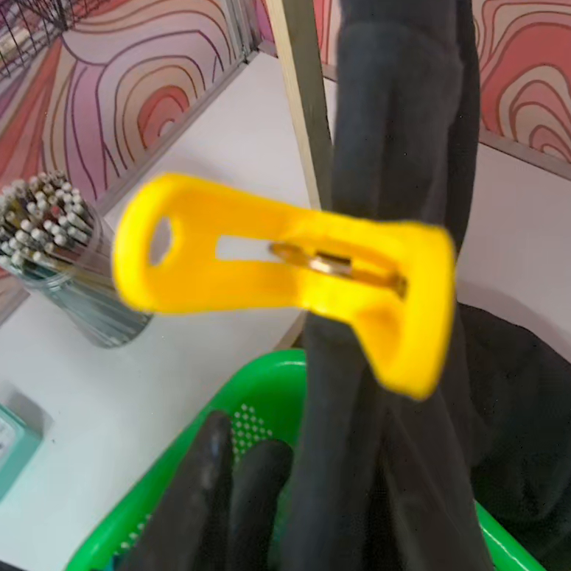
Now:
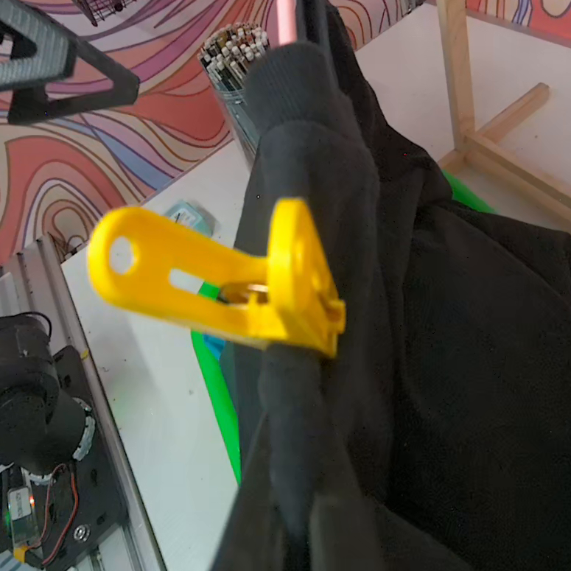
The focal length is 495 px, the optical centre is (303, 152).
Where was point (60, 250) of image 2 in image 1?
out of view
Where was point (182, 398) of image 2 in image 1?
out of view
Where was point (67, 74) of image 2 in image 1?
moved
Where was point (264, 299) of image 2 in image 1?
moved
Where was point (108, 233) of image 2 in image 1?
moved
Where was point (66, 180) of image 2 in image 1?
out of view
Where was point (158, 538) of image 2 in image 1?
out of view
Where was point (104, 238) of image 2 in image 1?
moved
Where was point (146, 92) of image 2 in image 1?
out of view
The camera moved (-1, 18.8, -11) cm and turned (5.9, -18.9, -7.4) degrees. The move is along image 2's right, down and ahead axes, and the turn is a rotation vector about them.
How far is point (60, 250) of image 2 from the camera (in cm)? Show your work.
Same point in image 1: out of view, so can't triangulate
Depth by eye ≈ 71.9 cm
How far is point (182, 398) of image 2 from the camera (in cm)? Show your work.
Same point in image 1: out of view, so can't triangulate
Depth by eye ≈ 48.6 cm
